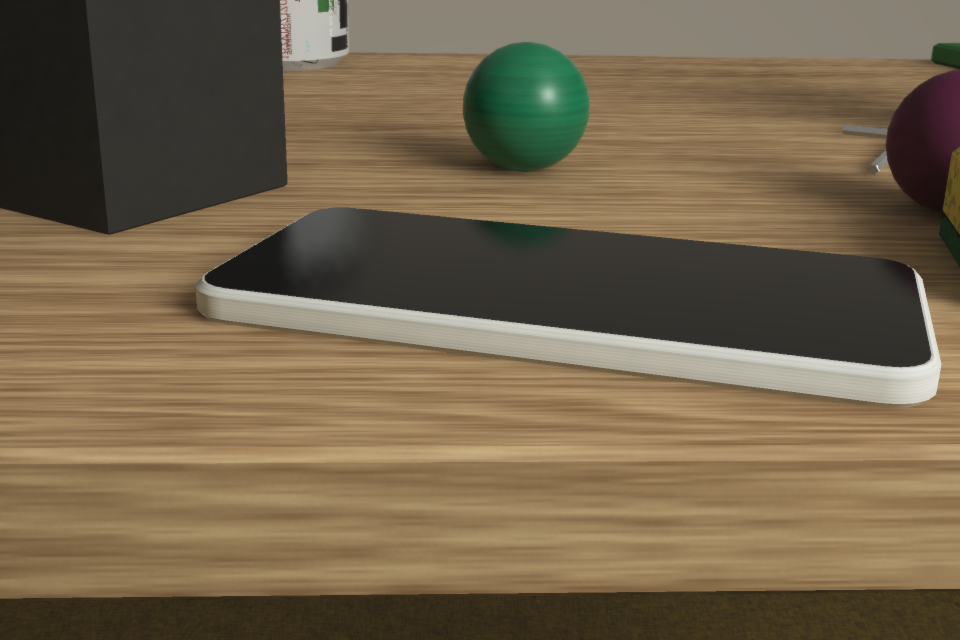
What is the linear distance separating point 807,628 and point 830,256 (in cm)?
142.7

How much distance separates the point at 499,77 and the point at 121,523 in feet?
0.708

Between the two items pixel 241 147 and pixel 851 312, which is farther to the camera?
pixel 241 147

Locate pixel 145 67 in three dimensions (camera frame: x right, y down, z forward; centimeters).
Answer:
(-9.0, -6.8, 30.7)

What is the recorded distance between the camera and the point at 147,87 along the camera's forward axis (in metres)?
0.309

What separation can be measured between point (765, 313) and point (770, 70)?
437 millimetres

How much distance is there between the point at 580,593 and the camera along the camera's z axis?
0.668 feet

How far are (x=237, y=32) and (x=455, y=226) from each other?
96 mm

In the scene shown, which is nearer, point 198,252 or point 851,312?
point 851,312

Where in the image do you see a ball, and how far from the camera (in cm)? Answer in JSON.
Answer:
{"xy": [526, 106], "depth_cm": 36.3}

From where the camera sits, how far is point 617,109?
509 millimetres

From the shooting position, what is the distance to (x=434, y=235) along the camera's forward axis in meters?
0.285

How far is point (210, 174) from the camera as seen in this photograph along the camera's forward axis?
0.335m

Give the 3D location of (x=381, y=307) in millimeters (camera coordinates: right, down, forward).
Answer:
(-20, -3, 235)

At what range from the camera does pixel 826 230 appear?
326 mm

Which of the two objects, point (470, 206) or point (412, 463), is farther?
point (470, 206)

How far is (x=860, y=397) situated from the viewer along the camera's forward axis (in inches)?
8.30

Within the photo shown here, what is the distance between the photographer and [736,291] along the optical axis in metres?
0.248
